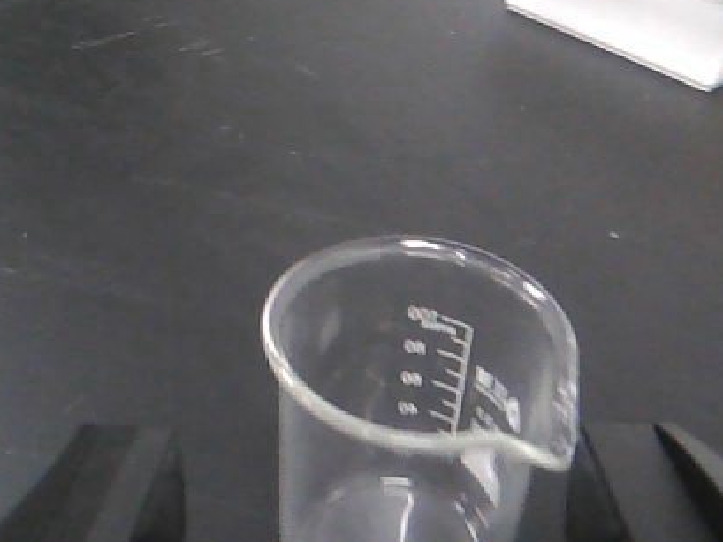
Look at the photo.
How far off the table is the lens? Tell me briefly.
The camera is 187 mm above the table.
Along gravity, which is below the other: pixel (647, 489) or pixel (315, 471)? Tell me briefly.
Of pixel (647, 489) and pixel (315, 471), pixel (315, 471) is lower.
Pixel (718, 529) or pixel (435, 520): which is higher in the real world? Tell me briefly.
The one that's higher is pixel (718, 529).
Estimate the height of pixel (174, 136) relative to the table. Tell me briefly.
Relative to the table, the height of pixel (174, 136) is 0 mm.
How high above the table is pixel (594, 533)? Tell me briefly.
Measured up from the table, pixel (594, 533) is at 106 mm.
